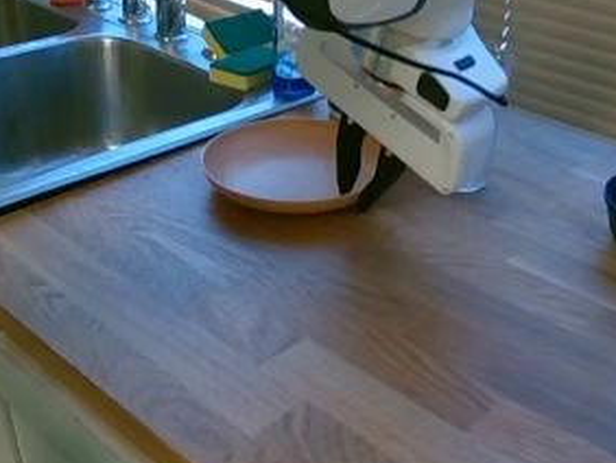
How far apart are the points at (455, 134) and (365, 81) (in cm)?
10.5
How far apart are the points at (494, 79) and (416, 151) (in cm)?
8.9
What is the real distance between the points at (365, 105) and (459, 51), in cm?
10.5
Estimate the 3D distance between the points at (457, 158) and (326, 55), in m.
0.157
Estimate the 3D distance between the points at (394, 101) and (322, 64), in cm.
8.4
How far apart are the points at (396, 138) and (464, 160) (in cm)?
7.3
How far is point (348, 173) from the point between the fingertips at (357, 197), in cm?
2.9
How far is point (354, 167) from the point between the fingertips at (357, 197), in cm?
3.3
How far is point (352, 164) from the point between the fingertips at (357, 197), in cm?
3.8
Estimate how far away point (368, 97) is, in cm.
72.6
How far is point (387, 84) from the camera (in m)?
0.686
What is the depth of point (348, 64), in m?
0.731
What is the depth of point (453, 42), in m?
0.646
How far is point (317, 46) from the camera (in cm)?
74.7
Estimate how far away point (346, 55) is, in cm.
72.8
